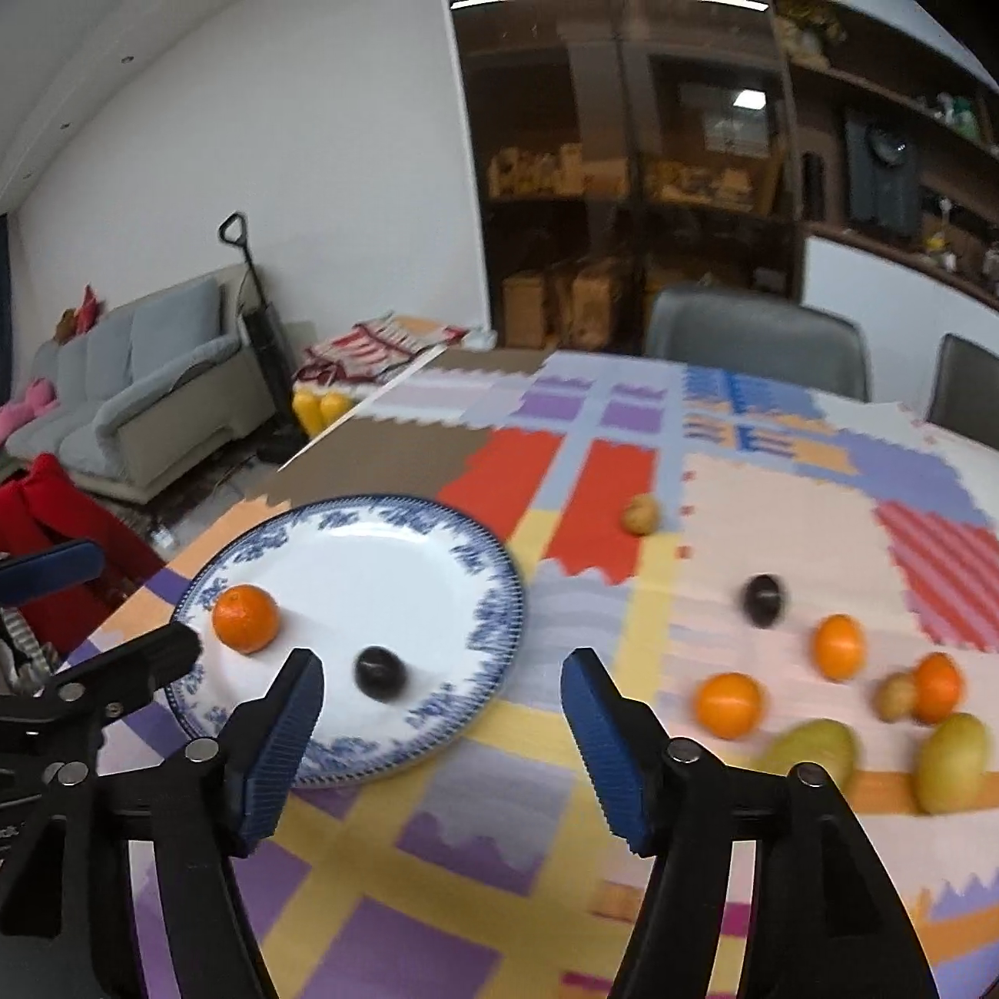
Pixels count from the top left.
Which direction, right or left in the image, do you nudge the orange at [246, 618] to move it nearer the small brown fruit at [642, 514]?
Right
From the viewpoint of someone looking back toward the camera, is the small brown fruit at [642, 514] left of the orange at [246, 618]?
Yes
